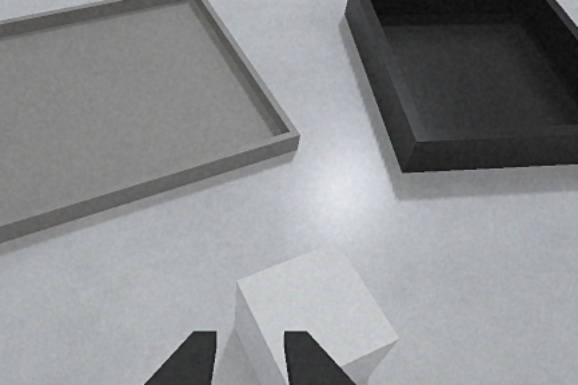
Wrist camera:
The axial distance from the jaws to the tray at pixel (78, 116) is 15.4 centimeters.
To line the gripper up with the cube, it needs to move 2.3 centimeters to the right.
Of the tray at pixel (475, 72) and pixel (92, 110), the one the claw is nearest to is pixel (92, 110).
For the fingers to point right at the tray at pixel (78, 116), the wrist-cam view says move up.
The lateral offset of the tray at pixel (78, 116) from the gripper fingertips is 9.9 centimeters to the left.
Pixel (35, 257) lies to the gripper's left.
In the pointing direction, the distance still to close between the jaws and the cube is 3.5 centimeters.
